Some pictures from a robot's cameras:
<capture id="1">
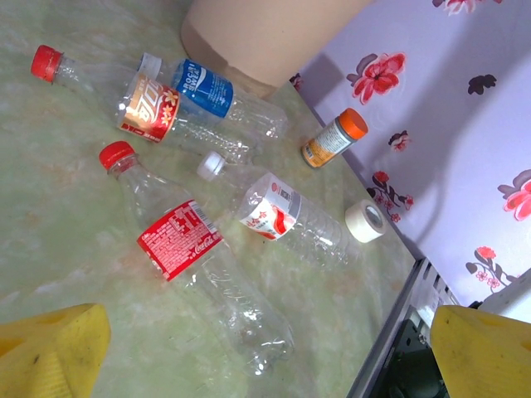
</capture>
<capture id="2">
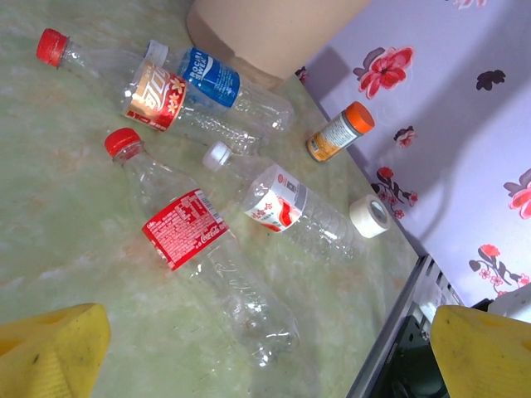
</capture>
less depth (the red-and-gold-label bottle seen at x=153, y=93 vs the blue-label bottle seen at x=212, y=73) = the red-and-gold-label bottle
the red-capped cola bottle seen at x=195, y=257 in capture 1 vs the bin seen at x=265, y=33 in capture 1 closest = the red-capped cola bottle
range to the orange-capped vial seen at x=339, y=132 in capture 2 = 52.2 centimetres
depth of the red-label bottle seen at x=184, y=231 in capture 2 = 26.2 centimetres
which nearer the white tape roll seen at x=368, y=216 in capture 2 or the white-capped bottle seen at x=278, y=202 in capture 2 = the white-capped bottle
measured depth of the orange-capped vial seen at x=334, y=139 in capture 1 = 52.8 centimetres
